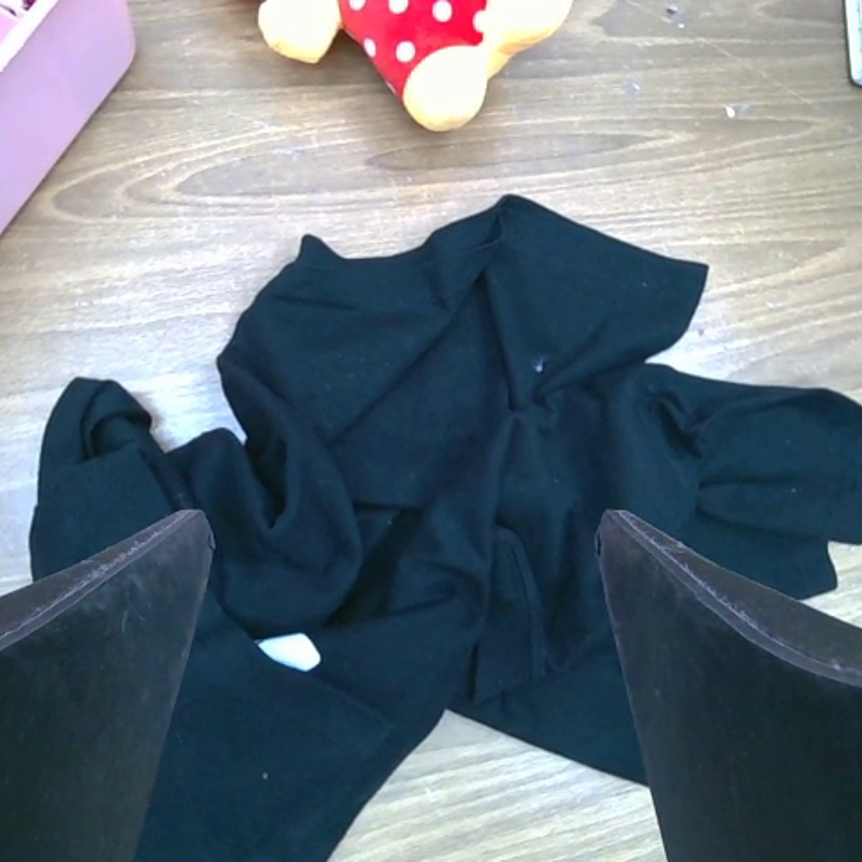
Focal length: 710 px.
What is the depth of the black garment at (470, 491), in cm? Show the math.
Real size ≈ 24.1 cm
Edge pixels: (411, 252), (532, 742)
Size in the image = √((532 − 411)² + (742 − 252)²) = 505 px
Distance = focal length × real size / size in the image = 710 × 24.1 / 505 = 33.9 cm
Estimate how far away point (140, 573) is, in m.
0.116
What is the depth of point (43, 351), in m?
0.325
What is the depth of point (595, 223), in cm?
37.7
